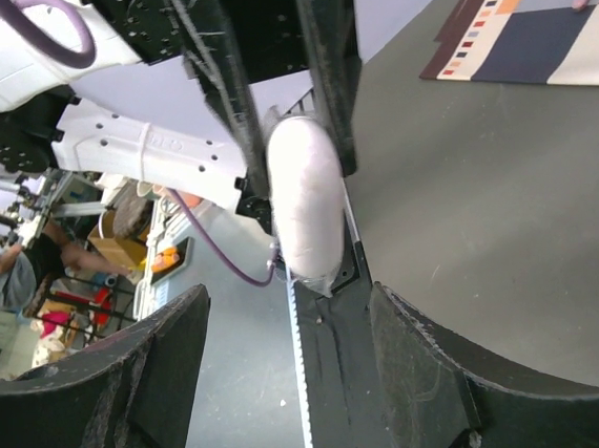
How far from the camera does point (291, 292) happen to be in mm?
559

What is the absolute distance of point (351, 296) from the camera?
1.568 ft

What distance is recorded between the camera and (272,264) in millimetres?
605

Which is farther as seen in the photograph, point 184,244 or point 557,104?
point 184,244

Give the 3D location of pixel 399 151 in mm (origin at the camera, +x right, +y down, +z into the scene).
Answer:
(126, -91, 522)

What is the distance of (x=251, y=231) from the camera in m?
0.701

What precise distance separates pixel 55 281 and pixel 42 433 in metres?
3.430

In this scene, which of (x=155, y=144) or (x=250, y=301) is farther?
(x=250, y=301)

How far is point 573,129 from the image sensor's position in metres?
0.367

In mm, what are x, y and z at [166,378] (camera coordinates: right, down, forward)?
(-32, 37, 97)

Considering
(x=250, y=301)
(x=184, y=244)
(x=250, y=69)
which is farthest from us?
(x=184, y=244)

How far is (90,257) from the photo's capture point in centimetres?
288.9

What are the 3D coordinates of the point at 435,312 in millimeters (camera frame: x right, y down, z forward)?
(132, 85, 395)

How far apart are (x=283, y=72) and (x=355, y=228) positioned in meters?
0.344

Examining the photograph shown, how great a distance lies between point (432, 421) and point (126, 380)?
0.198 ft

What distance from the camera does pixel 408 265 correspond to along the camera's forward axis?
17.36 inches

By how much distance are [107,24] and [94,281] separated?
326.0cm

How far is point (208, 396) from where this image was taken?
59.9cm

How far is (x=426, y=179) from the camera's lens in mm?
471

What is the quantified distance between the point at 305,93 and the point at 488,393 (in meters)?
0.746

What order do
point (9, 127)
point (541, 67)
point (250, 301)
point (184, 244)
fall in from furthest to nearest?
1. point (184, 244)
2. point (250, 301)
3. point (541, 67)
4. point (9, 127)

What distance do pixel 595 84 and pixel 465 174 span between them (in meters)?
0.134
